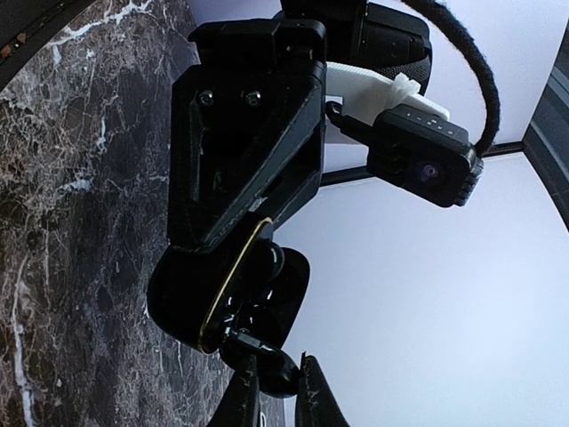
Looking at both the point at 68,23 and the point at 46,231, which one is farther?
the point at 68,23

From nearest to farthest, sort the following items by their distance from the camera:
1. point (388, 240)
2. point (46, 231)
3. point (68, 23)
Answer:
point (46, 231)
point (68, 23)
point (388, 240)

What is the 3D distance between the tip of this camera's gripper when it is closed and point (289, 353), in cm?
66.8

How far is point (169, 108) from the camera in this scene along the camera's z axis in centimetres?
32.8

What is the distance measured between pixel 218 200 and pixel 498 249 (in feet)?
2.90

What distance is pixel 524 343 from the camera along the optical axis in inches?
21.51

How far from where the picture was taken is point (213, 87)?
0.391 feet

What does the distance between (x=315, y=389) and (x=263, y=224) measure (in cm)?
5.5

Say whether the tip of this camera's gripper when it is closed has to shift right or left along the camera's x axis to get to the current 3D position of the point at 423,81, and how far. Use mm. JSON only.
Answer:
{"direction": "right", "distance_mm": 98}

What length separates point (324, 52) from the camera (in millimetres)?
124

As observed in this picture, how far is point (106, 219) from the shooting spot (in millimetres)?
196

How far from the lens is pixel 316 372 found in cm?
8.0

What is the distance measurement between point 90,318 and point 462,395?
2.503ft

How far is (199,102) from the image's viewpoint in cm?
12.1

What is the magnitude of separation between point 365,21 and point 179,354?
31.5cm

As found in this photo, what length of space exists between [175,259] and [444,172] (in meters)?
0.12

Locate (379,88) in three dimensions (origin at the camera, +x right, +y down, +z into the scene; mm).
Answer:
(51, -62, 136)

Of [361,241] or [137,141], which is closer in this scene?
[137,141]

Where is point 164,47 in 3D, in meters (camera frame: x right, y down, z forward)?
(-0.140, -0.210, 0.329)

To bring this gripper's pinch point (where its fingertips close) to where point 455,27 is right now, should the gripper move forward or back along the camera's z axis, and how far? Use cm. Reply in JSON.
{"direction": "back", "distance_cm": 2.2}

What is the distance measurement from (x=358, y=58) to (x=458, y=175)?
0.356 feet

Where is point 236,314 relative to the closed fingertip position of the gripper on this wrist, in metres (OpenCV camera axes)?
(-0.014, -0.018, 0.005)

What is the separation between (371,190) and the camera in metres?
0.89

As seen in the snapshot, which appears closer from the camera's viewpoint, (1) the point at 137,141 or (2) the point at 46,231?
(2) the point at 46,231

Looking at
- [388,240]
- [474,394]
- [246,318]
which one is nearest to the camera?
[246,318]

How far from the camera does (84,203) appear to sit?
174 mm

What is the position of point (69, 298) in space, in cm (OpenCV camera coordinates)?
(-12.1, 4.9, 14.6)
